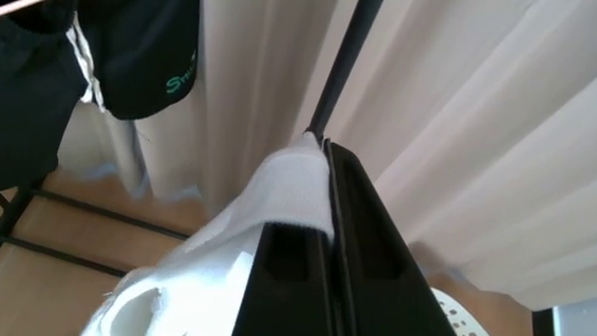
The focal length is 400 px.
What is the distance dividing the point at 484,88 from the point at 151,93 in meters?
0.567

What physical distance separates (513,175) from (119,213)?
1.118m

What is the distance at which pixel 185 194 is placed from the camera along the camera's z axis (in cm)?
133.8

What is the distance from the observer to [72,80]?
0.505 metres

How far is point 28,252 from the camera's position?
1.154 metres

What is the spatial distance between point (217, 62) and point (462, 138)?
49.0 cm

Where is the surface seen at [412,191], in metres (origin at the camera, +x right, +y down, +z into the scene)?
(0.283, 0.060, 0.988)

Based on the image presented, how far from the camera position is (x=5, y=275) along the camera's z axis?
1.110 metres

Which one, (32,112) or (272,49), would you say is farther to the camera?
(272,49)

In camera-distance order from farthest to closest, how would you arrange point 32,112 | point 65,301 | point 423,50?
point 65,301, point 423,50, point 32,112

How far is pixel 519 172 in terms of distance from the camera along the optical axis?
2.588 feet

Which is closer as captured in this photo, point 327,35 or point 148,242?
point 327,35

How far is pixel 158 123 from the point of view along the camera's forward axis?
3.079ft

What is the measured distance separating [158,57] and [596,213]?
3.029 ft

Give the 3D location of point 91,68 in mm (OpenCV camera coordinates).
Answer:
(-264, -126, 502)

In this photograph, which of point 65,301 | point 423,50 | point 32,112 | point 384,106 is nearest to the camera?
point 32,112

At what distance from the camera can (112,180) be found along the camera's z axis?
1324 millimetres

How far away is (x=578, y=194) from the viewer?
0.804 metres

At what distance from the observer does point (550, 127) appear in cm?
65.4

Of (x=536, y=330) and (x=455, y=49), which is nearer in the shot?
(x=455, y=49)

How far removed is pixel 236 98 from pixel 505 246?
829 mm

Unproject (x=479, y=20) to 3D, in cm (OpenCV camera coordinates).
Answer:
(24.9, -20.3, 55.2)

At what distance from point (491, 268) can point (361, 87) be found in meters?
0.815
